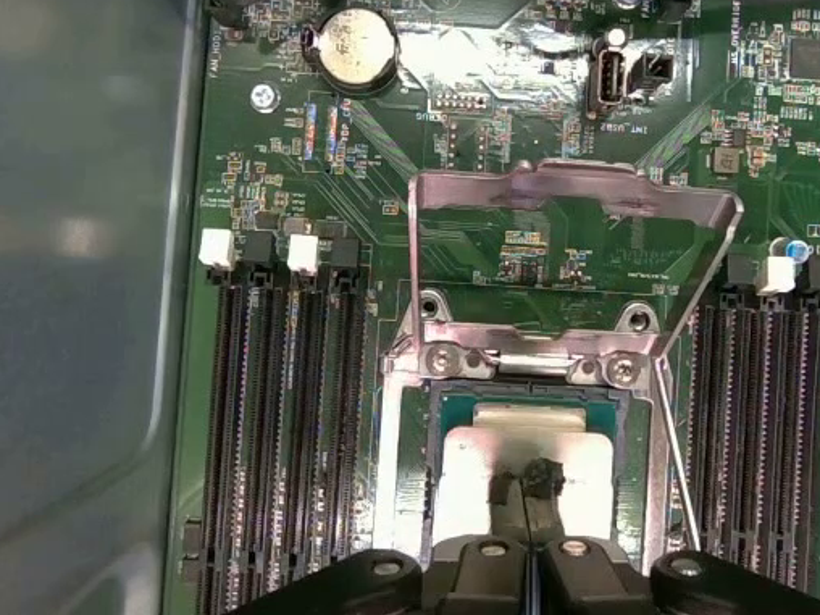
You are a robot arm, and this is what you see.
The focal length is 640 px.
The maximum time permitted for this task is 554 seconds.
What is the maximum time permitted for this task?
The maximum time permitted for this task is 554 seconds.

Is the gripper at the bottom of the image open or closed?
The gripper appears to be closed, with its fingertips together.

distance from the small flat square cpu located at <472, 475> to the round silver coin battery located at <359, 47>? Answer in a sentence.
The distance from the small flat square cpu located at <472, 475> to the round silver coin battery located at <359, 47> is 11.3 centimetres.

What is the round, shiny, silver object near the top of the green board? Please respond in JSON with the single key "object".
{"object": "coin battery"}

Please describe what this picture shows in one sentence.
The picture shows a black gripper positioned over a processor in a socket with a raised metal frame on a green circuit board, with rows of memory slots on both sides.

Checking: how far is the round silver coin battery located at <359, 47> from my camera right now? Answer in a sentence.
Relative to the camera, the round silver coin battery located at <359, 47> sits at a depth of 16.5 centimetres.

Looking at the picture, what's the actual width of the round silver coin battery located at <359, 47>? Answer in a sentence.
From the image, the width of the round silver coin battery located at <359, 47> is estimated at 2.3 centimetres.

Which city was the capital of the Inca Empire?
The capital of the Inca Empire was Cusco.

